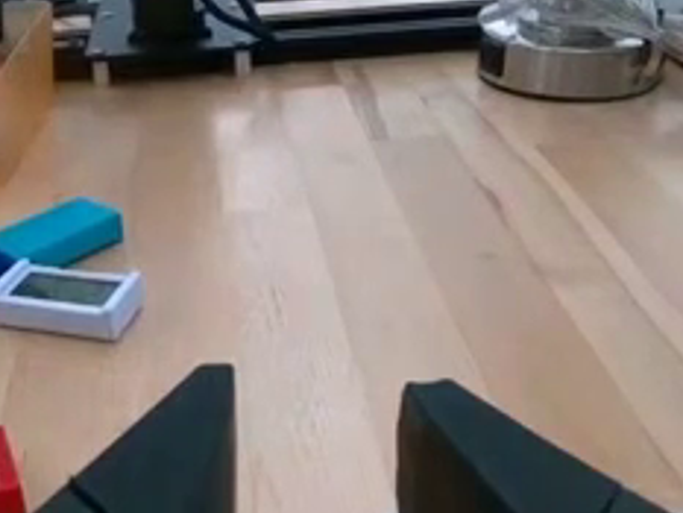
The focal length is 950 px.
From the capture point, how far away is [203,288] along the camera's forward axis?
1.439ft

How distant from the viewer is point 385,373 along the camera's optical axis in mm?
381

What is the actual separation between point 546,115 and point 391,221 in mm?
179

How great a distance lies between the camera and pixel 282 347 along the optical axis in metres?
0.40

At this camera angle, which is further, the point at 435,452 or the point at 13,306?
the point at 13,306

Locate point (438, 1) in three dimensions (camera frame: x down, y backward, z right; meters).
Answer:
(-0.211, -0.794, 0.077)

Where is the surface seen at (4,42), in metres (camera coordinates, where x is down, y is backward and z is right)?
(-0.153, -0.654, -0.241)

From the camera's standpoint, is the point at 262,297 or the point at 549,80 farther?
the point at 549,80

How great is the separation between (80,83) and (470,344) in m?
0.42

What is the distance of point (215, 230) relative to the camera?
1.606 feet

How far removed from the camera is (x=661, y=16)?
638mm

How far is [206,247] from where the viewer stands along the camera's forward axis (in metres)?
0.47

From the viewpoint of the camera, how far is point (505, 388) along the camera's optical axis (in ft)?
1.22

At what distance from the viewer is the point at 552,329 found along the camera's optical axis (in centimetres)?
40.6

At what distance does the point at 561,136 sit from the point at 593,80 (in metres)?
0.07

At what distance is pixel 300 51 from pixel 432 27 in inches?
4.13

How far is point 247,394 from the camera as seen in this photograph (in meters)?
0.37

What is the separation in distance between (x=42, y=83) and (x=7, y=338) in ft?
0.91

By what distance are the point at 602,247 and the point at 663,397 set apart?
11.8cm

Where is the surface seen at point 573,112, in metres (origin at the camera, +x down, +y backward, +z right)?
(-0.092, -0.627, 0.146)

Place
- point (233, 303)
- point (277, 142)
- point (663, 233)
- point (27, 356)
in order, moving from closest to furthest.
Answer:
1. point (27, 356)
2. point (233, 303)
3. point (663, 233)
4. point (277, 142)

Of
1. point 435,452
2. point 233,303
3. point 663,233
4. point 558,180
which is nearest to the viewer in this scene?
point 435,452

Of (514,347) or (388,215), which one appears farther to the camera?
(388,215)
